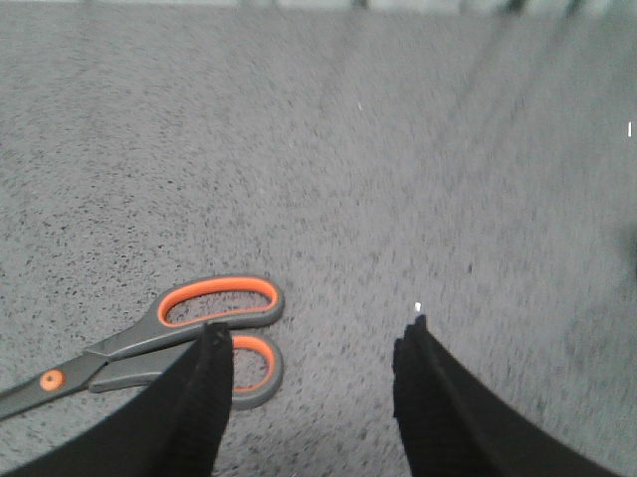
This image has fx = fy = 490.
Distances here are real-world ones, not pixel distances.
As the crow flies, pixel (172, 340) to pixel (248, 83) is 0.263 metres.
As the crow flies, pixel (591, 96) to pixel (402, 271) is 0.356 metres.
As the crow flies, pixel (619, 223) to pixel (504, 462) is 0.394 metres.
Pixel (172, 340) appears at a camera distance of 0.258 metres.
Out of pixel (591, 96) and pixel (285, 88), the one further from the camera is pixel (591, 96).
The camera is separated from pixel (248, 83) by 0.444 metres.
